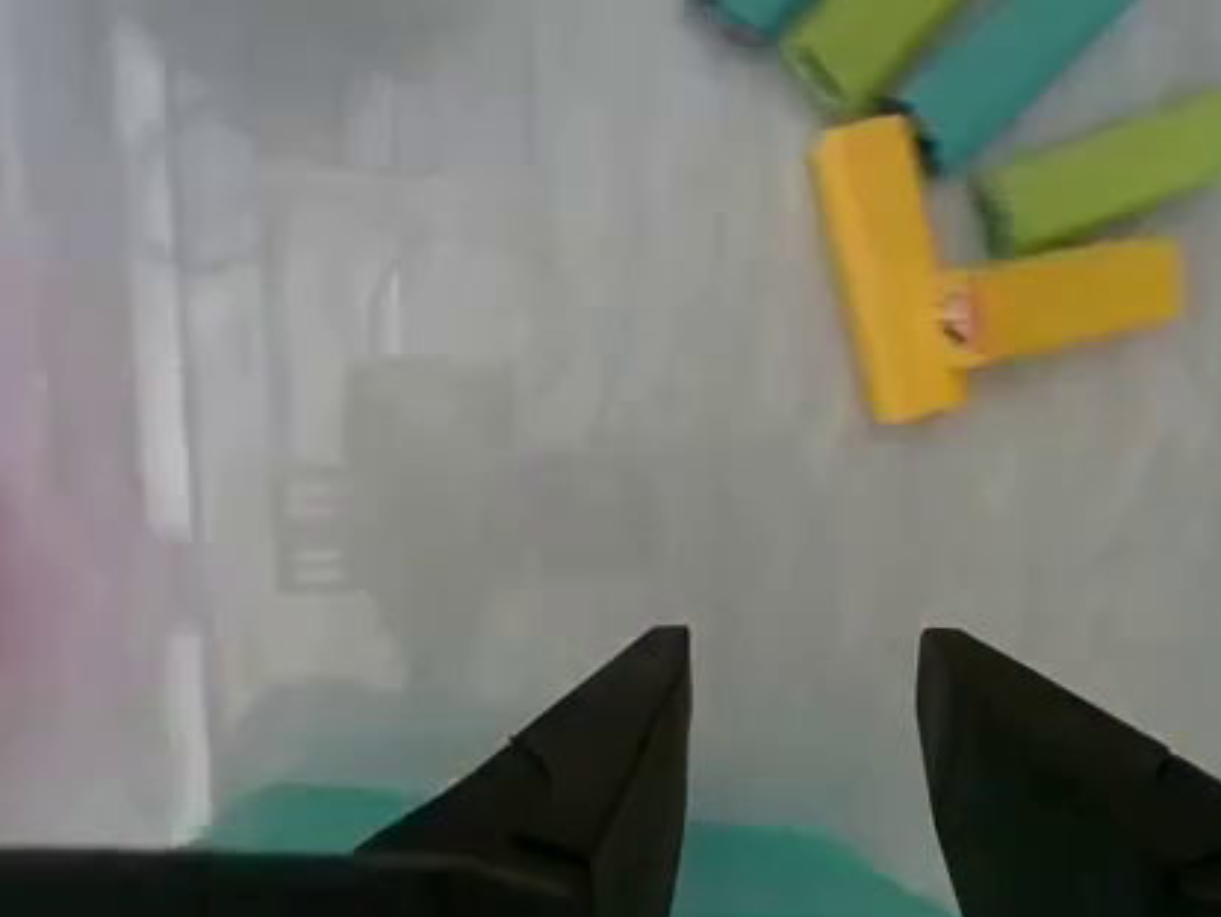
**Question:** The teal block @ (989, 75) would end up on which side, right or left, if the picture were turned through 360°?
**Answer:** Right

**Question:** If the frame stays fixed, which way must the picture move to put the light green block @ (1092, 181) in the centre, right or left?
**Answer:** Left

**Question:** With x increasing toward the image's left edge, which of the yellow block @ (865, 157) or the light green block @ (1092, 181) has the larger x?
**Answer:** The yellow block

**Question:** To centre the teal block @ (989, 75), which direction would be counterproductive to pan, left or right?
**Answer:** Left

